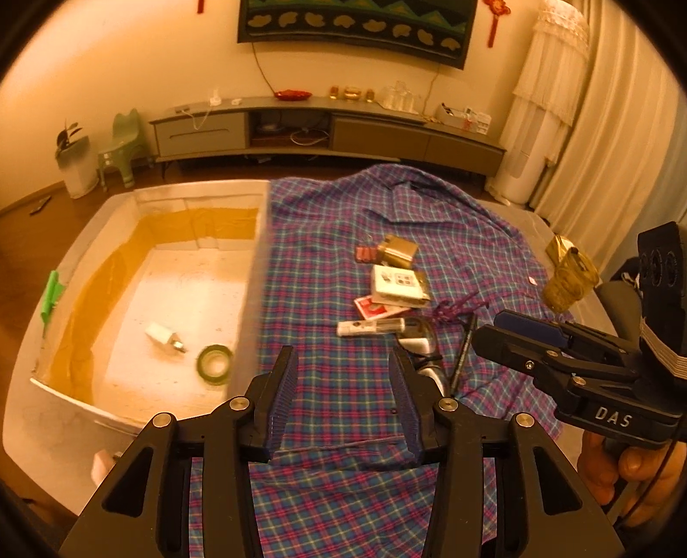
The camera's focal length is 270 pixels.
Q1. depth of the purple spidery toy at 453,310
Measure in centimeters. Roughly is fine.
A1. About 35 cm.

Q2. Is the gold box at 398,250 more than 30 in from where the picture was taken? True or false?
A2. False.

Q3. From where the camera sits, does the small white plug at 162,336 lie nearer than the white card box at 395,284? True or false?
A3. True.

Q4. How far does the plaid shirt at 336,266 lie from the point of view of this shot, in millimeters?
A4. Roughly 399 mm from the viewpoint.

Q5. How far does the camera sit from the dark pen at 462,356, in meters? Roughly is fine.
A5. It's about 0.30 m away.

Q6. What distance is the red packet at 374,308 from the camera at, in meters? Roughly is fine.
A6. 0.34 m.

